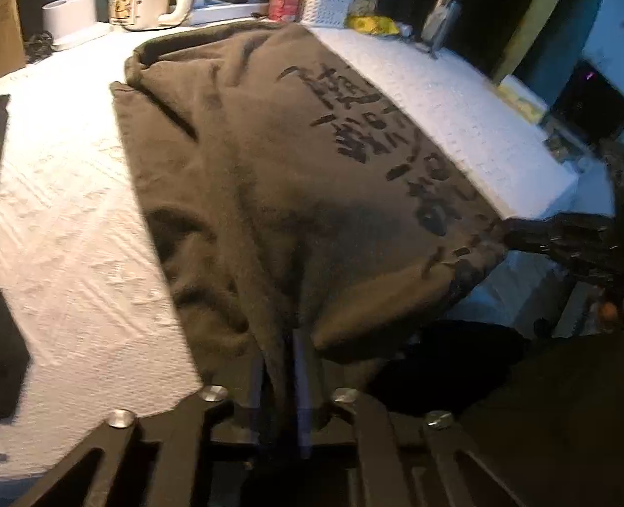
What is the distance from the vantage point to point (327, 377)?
0.089 metres

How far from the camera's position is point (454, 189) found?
0.750 ft

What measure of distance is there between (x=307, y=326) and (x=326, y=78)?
227mm

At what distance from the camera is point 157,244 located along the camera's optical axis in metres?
0.138

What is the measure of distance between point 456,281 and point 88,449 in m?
0.183

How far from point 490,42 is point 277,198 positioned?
104.9 cm

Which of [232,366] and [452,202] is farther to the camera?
[452,202]

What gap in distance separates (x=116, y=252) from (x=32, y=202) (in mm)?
79

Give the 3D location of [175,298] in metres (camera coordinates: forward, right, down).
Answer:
(0.128, -0.062, 0.021)

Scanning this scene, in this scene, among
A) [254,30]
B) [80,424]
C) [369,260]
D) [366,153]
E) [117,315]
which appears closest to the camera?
[80,424]

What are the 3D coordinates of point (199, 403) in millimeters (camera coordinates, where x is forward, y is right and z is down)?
(71, -30, 41)

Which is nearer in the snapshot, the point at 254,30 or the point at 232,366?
the point at 232,366

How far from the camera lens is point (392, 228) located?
178 millimetres

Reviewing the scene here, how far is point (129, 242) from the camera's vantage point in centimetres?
13.8

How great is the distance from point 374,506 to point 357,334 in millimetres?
97

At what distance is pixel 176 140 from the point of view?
0.573 feet

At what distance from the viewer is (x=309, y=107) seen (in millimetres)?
216

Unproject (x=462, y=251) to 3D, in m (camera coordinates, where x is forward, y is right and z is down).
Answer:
(0.185, 0.101, -0.002)

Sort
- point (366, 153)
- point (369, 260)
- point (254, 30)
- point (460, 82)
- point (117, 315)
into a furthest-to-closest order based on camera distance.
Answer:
point (460, 82)
point (254, 30)
point (366, 153)
point (369, 260)
point (117, 315)

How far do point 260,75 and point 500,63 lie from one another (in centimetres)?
97.4

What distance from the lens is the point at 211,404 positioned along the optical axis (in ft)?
0.233

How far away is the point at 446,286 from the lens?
0.522ft

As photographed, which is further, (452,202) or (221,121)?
(452,202)
